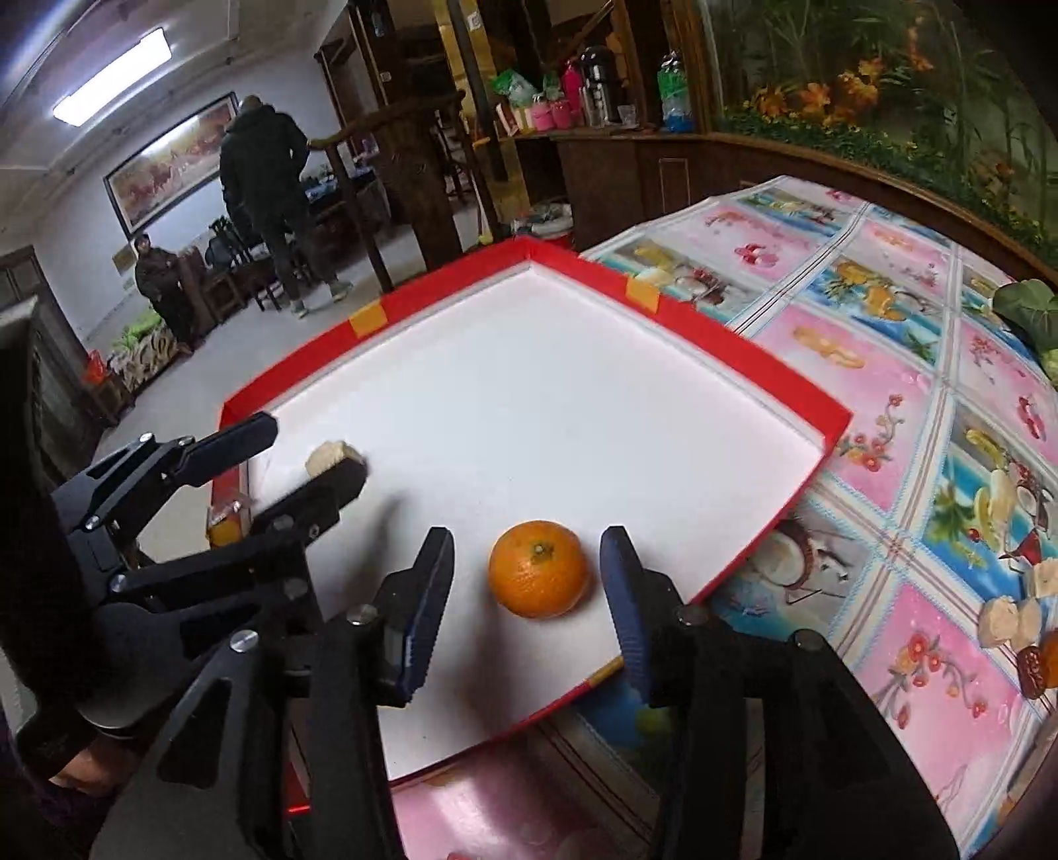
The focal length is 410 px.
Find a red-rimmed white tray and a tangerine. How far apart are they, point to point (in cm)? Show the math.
Red-rimmed white tray: pixel (520, 384), depth: about 21.2 cm
Tangerine: pixel (537, 565), depth: about 11.4 cm
Difference in the image plane: about 6.5 cm
Depth difference = 21.2 - 11.4 = 9.8 cm
Straight-line distance = sqrt(difference in the image plane^2 + depth difference^2) = sqrt(6.5^2 + 9.8^2) = 11.8 cm
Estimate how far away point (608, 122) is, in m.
1.267
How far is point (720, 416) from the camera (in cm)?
17.4
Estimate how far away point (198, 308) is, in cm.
281.7
